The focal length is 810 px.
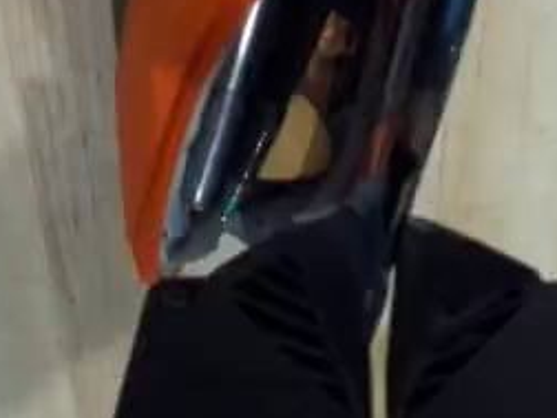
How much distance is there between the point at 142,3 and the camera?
0.861ft

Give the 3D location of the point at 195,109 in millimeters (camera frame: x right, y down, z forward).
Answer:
(-25, -31, 250)

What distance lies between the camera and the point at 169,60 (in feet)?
0.820

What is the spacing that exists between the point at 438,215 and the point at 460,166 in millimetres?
28

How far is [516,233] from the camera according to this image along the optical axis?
426 millimetres

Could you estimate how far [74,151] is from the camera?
0.335 meters

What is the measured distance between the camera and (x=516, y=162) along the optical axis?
402 mm

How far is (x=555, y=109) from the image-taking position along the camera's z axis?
39.3 cm

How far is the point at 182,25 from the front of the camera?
24.6 cm

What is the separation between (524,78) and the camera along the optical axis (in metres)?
0.378

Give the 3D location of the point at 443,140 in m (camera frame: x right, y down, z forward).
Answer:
(0.079, -0.033, 0.382)

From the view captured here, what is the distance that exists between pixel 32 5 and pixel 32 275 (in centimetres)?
11.7

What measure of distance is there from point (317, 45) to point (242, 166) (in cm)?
5.3

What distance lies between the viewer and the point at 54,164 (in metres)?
0.337

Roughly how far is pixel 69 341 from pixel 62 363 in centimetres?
1.2

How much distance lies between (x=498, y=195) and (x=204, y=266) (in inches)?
6.07

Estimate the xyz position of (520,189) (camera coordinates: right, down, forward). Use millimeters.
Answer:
(127, -10, 412)
